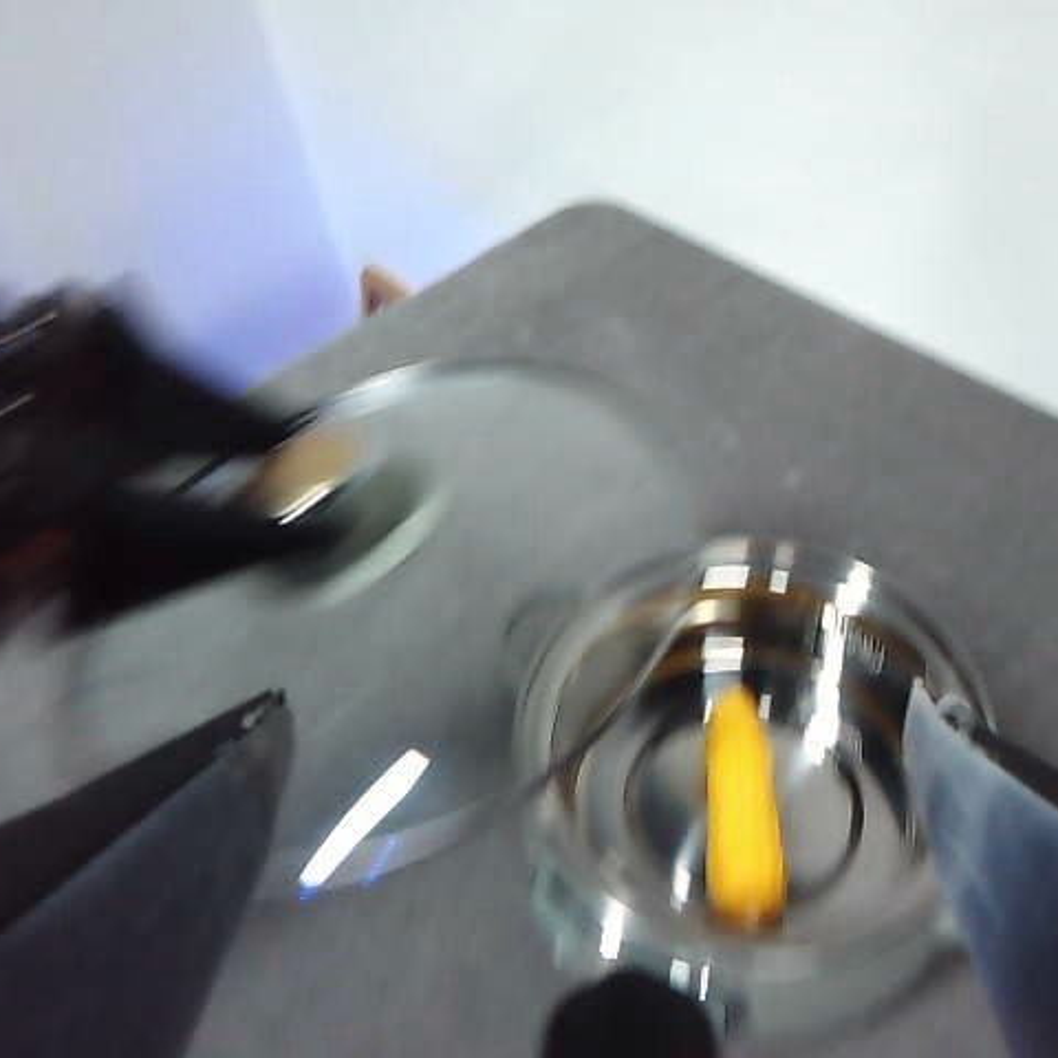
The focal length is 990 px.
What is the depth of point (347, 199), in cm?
149.4
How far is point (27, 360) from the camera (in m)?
0.313
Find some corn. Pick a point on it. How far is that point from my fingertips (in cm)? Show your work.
Where the fingertips would meet: pixel (616, 717), depth ≈ 13.4 cm
Corn: pixel (743, 805), depth ≈ 51.1 cm
Forward = object depth - fingertip depth = 51.1 - 13.4 = 37.7 cm
Right of the fingertips ≈ 6.5 cm
Down from the fingertips ≈ 11.8 cm
Total distance = √(forward² + right² + down²) = √(37.7² + 6.5² + 11.8²) = 40.0 cm
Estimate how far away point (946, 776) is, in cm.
12.1
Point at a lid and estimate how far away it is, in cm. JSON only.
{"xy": [470, 508], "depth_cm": 78.2}
